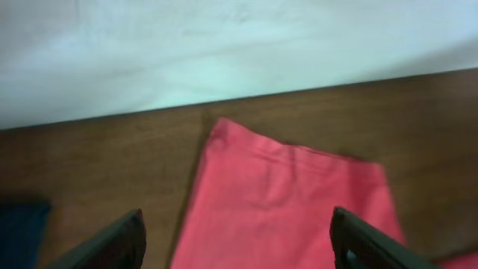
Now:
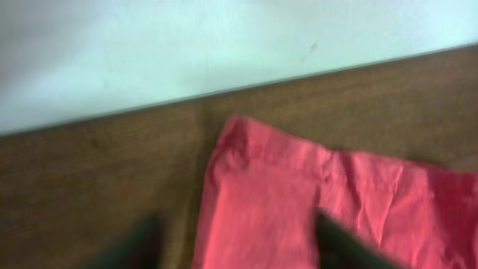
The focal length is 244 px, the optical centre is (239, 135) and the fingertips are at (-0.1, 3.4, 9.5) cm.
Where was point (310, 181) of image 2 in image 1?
[265, 162]
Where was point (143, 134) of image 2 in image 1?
[166, 123]
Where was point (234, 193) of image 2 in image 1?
[217, 165]
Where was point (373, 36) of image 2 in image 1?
[317, 71]
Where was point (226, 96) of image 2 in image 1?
[220, 104]
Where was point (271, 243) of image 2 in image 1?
[237, 197]
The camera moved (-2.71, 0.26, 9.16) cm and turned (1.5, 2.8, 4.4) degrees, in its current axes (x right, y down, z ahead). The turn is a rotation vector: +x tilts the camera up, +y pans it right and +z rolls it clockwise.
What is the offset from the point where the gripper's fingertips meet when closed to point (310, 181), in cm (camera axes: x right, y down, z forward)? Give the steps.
In image 1: (265, 162)
Lens distortion: small
Corrected for the turn = (265, 162) rotated by (-1.5, -2.8, -4.4) degrees = (255, 167)
Parallax in x = 255 − 310 = -55 px
Pixels from centre = 255 − 239 = 16 px
Depth = (focal length × move right − pixels from centre × move ahead) / parallax = (244 × (-2.71) − 16 × 9.16) / (-55) = (-661.24 − 146.56) / (-55) = -807.8 / (-55) = 14.7 cm
Right of the camera = (x − centre x) × depth / focal length = (310 − 239) × 14.7 / 244 = 4.3 cm
Down from the camera = (y − centre y) × depth / focal length = (181 − 135) × 14.7 / 244 = 2.8 cm
From the fingertips = (right, down, depth) − fingertips = (4.3, 2.8, 14.7) − (-0.1, 3.4, 9.5) = (4.4, -0.6, 5.2) cm
Between the fingers? no
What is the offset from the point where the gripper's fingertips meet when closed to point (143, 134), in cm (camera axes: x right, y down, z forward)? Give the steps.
In image 1: (166, 123)
Lens distortion: small
Corrected for the turn = (166, 123) rotated by (-1.5, -2.8, -4.4) degrees = (152, 135)
Parallax in x = 152 − 143 = 9 px, too small to triangulate
Depth ≈ 14.9 cm
Right of the camera = (x − centre x) × depth / focal length = (143 − 239) × 14.9 / 244 = -5.9 cm
Down from the camera = (y − centre y) × depth / focal length = (134 − 135) × 14.9 / 244 = -0.1 cm
From the fingertips = (right, down, depth) − fingertips = (-5.9, -0.1, 14.9) − (-0.1, 3.4, 9.5) = (-5.8, -3.5, 5.4) cm
Between the fingers? no
